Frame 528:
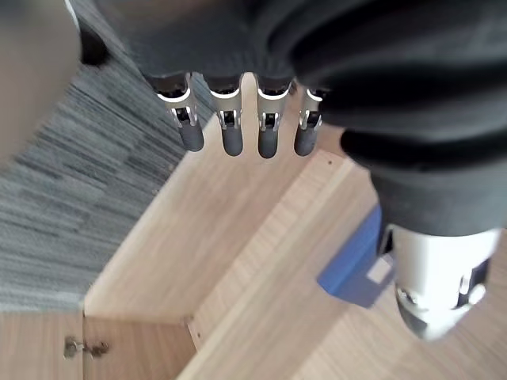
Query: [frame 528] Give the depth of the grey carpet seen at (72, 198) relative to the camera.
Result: 56.3 centimetres
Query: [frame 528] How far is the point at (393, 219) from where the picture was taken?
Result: 5.9 centimetres
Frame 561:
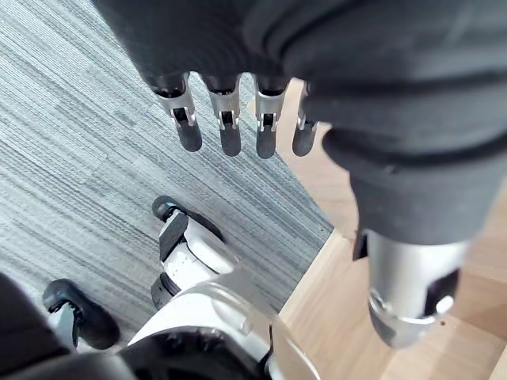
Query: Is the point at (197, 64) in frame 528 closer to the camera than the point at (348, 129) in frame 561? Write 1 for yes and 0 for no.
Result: 0
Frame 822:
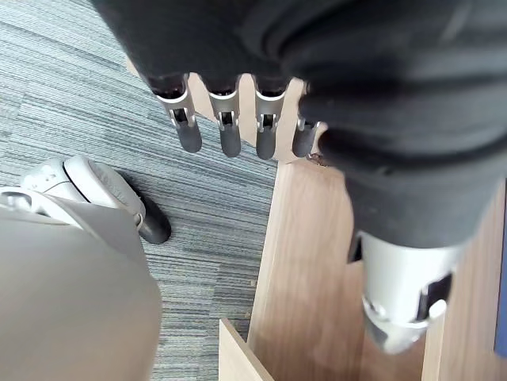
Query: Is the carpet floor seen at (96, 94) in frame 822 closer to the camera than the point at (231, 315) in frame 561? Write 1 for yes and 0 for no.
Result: 0
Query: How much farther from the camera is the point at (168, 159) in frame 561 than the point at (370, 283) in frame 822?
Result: 50.3 centimetres
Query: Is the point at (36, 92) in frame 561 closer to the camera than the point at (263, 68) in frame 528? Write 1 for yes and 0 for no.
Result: 0
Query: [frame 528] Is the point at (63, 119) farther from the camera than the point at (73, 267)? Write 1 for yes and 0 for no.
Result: 0
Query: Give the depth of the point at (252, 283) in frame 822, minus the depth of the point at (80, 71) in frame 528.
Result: 17.5 centimetres
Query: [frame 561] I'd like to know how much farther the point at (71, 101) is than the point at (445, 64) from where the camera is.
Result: 47.1 centimetres
